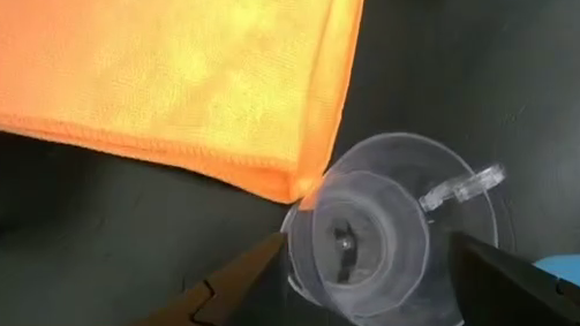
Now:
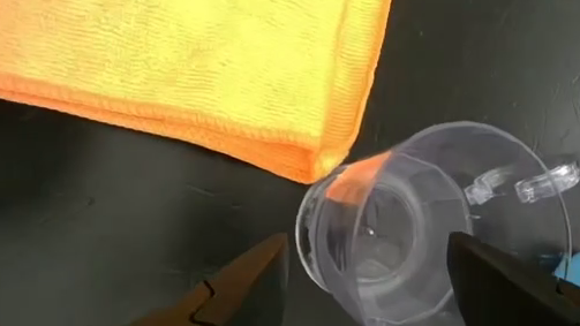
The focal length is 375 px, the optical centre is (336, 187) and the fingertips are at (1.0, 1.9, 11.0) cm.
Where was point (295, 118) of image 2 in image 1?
[275, 147]
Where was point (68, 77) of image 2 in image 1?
[90, 120]
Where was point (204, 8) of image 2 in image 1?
[202, 65]
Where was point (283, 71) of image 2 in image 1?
[265, 112]
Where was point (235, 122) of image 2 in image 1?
[225, 152]
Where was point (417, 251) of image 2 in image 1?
[387, 259]
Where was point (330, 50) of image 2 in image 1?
[304, 94]
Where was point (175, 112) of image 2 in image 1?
[175, 144]
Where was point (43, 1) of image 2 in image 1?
[73, 63]
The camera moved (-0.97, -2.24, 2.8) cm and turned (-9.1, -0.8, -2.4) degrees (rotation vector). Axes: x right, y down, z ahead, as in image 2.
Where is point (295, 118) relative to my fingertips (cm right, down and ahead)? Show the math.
Match in image 1: (275, 147)
Lens distortion: small
Corrected for the turn = (275, 147) rotated by (9.1, 0.8, 2.4) degrees = (282, 83)
Parallax in y = 83 - 118 = -35 px
Pixels from centre = 83 - 187 = -104 px
Depth = (focal length × move down - pixels from centre × move ahead) / parallax = (375 × (-2.24) - (-104) × 2.8) / (-35) = (-840 - (-291.2)) / (-35) = -548.8 / (-35) = 15.7 cm
Right of the camera = (x - centre x) × depth / focal length = (295 - 336) × 15.7 / 375 = -1.7 cm
Down from the camera = (y - centre y) × depth / focal length = (118 - 187) × 15.7 / 375 = -2.9 cm
Offset = (right, down, depth) - fingertips = (-1.7, -2.9, 15.7) - (1.0, 1.9, 11.0) = (-2.7, -4.8, 4.7) cm
If I closed now, would that point be between the fingertips? no
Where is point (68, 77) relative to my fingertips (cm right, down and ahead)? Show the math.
Match in image 1: (90, 120)
Lens distortion: small
Corrected for the turn = (90, 120) rotated by (9.1, 0.8, 2.4) degrees = (91, 46)
Parallax in y = 46 - 77 = -31 px
Pixels from centre = 46 - 187 = -141 px
Depth = (focal length × move down - pixels from centre × move ahead) / parallax = (375 × (-2.24) - (-141) × 2.8) / (-31) = (-840 - (-394.8)) / (-31) = -445.2 / (-31) = 14.4 cm
Right of the camera = (x - centre x) × depth / focal length = (68 - 336) × 14.4 / 375 = -10.3 cm
Down from the camera = (y - centre y) × depth / focal length = (77 - 187) × 14.4 / 375 = -4.2 cm
Offset = (right, down, depth) - fingertips = (-10.3, -4.2, 14.4) - (1.0, 1.9, 11.0) = (-11.3, -6.1, 3.4) cm
If I closed now, would that point be between the fingertips? no
